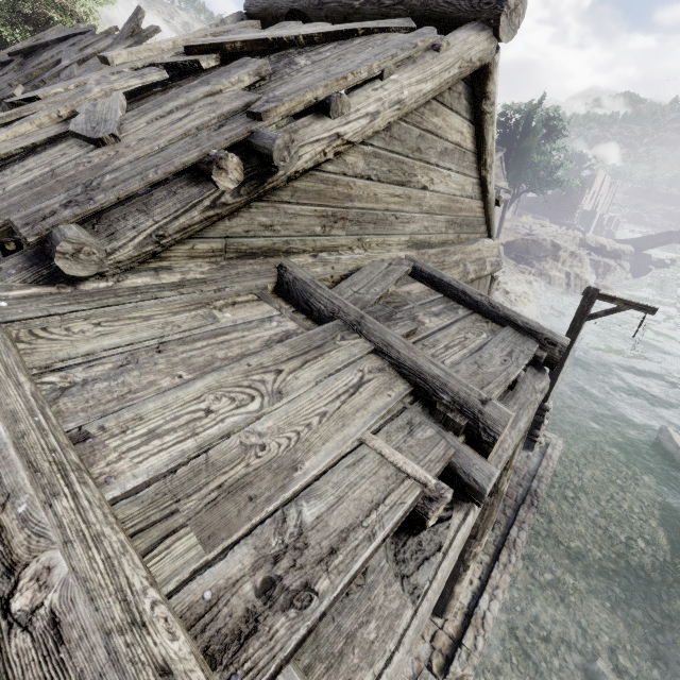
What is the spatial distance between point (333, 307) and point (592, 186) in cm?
7333

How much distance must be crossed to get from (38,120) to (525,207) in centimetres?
7052

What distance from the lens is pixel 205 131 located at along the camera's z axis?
249 cm

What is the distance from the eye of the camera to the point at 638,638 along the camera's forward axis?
23.4ft

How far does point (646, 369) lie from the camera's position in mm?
18719

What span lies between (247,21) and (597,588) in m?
13.4

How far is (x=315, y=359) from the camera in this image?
2.31 metres

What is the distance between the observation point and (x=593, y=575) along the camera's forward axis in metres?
8.19

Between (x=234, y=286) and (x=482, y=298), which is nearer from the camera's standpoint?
(x=234, y=286)

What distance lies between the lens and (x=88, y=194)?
6.75 ft

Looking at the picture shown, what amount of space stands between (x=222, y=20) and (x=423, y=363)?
23.6ft

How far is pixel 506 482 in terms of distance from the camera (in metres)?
4.69

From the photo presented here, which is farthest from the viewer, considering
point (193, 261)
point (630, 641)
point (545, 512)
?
point (545, 512)

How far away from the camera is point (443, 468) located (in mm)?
1982

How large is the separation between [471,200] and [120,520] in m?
6.30

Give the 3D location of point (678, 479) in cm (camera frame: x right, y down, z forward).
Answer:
(1131, 467, 1137)

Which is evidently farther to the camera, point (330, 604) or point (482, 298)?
point (482, 298)

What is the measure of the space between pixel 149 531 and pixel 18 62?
1301 cm

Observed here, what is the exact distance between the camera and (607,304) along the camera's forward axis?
94.6 ft

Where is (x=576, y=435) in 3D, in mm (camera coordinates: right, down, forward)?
(8865, 3566, 12750)

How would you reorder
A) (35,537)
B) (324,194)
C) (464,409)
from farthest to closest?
(324,194) → (464,409) → (35,537)

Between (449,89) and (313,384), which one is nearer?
(313,384)

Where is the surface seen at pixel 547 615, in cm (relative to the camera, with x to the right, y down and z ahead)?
(445, 591, 729)
